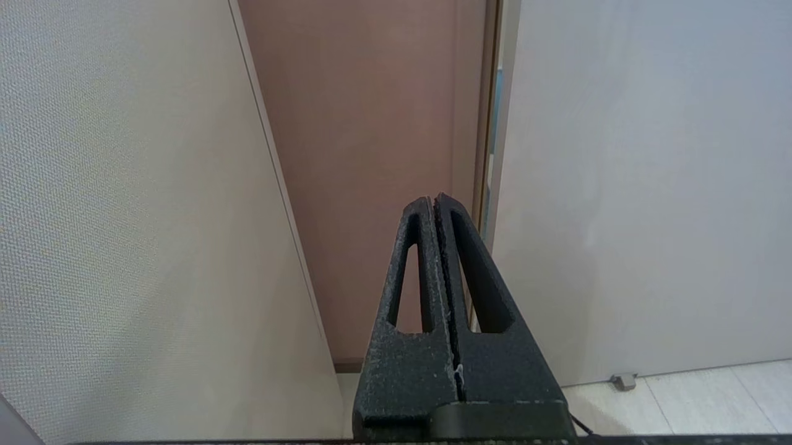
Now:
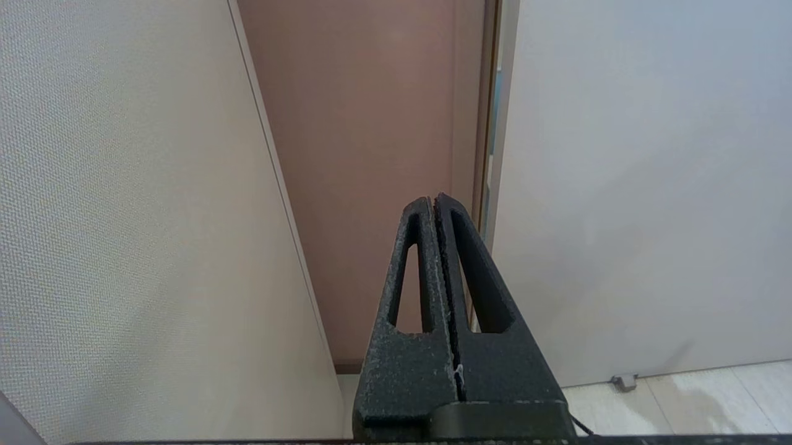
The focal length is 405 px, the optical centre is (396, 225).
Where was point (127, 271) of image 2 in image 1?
[126, 270]
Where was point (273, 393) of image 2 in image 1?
[273, 393]
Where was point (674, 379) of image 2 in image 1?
[673, 379]
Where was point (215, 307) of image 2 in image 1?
[214, 307]
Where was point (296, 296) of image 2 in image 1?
[296, 296]
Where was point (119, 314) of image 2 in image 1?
[118, 314]
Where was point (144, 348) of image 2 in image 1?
[143, 348]
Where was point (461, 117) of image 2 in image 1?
[461, 117]
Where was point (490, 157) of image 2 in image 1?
[490, 156]
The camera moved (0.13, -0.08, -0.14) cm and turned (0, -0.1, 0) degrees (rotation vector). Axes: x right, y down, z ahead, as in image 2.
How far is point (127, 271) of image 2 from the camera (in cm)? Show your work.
Same point in image 1: (126, 270)
Lens distortion: small
Without the rotation = (126, 270) rotated by (0, 0.1, 0) degrees = (127, 270)
Parallax in y = 270 - 271 = -1 px, too small to triangulate
Depth ≈ 22.5 cm
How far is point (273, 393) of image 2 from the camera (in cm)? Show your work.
Same point in image 1: (273, 393)
Lens distortion: small
Without the rotation = (273, 393) rotated by (0, 0.1, 0) degrees = (274, 393)
Parallax in x = 274 - 273 = 1 px, too small to triangulate
Depth ≈ 44.0 cm
